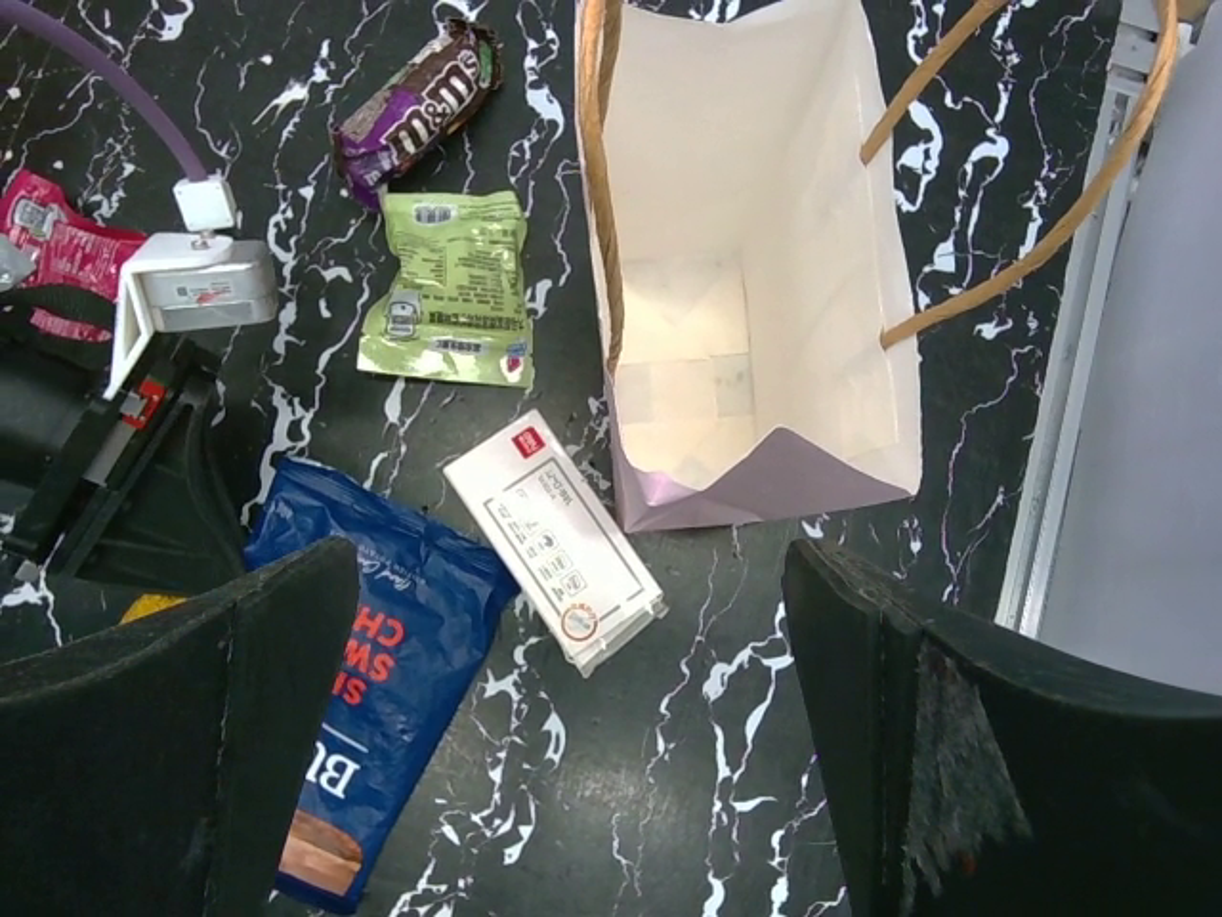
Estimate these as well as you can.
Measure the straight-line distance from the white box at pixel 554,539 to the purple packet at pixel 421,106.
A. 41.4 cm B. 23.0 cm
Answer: B
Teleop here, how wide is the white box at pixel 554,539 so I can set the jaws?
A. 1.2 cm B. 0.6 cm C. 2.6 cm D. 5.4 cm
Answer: D
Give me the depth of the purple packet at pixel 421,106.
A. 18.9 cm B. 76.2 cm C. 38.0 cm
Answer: C
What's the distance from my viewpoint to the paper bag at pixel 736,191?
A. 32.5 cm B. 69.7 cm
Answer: A
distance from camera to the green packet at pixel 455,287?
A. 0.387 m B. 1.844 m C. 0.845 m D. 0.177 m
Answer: A
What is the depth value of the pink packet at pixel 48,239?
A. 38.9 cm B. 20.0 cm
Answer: A
